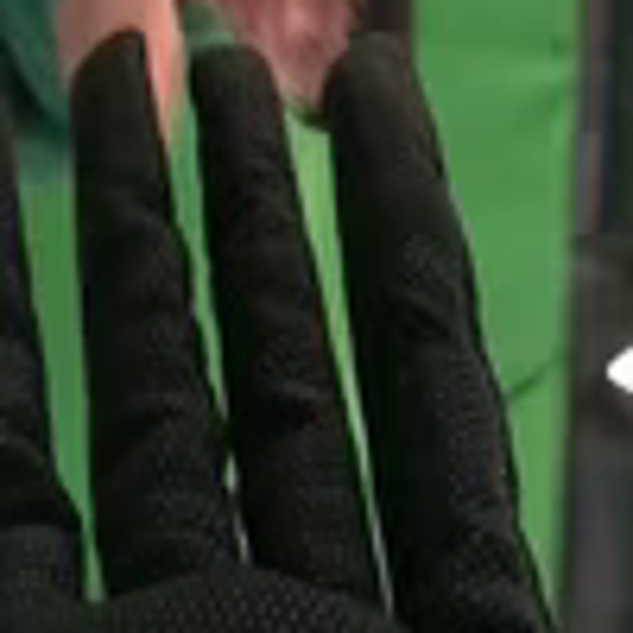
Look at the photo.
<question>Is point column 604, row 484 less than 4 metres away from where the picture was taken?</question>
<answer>Yes.</answer>
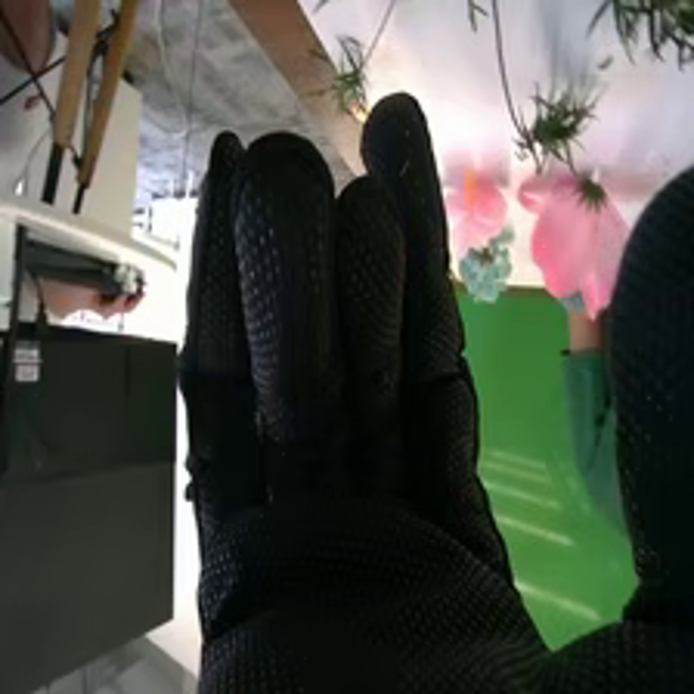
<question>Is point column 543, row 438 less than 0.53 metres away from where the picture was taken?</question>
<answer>No.</answer>
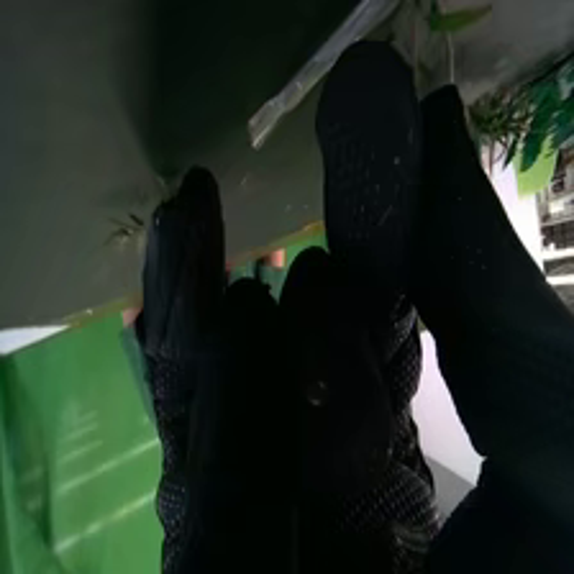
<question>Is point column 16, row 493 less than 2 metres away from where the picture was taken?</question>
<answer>Yes.</answer>
